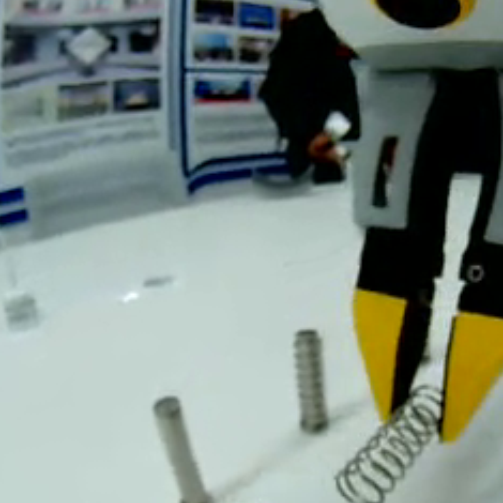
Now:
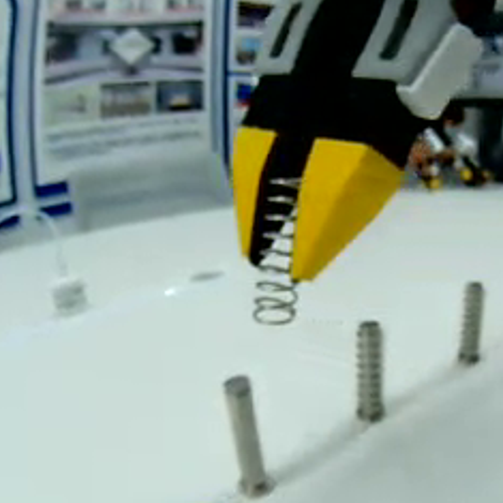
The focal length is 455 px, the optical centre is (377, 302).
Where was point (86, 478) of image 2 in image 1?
[34, 500]
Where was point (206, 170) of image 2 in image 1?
[162, 169]
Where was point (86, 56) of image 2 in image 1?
[44, 58]
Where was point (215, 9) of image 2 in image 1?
[172, 6]
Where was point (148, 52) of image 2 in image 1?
[105, 51]
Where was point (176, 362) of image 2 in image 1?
[123, 374]
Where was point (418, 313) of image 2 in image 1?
hidden
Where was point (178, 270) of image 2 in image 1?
[130, 276]
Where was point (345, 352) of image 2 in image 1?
[285, 362]
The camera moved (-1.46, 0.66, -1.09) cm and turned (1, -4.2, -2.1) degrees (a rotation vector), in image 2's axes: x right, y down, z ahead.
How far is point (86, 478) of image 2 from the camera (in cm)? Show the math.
Match in image 1: (34, 500)
Lens distortion: too large to triangulate
Depth: about 18.6 cm
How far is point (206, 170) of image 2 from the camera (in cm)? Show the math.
Match in image 1: (162, 169)
Lens distortion: too large to triangulate
Depth: about 110.9 cm
